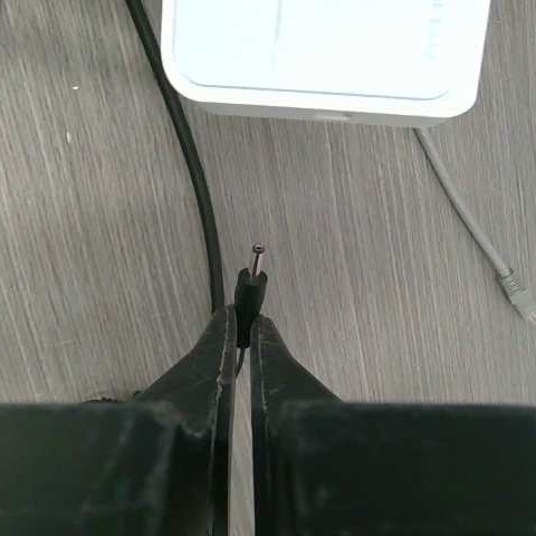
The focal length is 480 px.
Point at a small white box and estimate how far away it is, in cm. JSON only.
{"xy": [371, 61], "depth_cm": 10.8}
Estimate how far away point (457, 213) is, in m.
0.303
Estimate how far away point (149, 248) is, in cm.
23.1
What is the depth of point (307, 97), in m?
0.114
